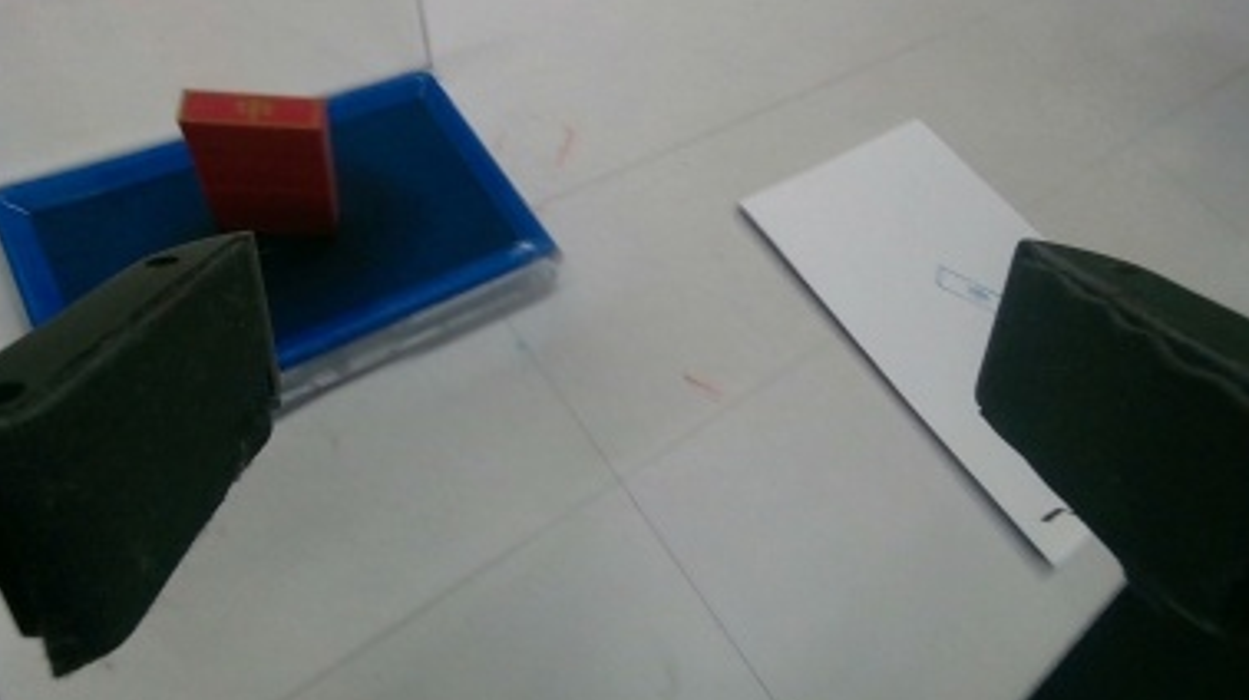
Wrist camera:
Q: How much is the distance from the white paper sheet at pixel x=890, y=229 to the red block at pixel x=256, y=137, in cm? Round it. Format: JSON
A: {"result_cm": 22}
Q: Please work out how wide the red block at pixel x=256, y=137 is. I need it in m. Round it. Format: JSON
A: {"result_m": 0.03}
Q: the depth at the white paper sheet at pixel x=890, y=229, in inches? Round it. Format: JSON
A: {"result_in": 11}
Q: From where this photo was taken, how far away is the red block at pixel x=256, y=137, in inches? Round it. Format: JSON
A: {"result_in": 7}
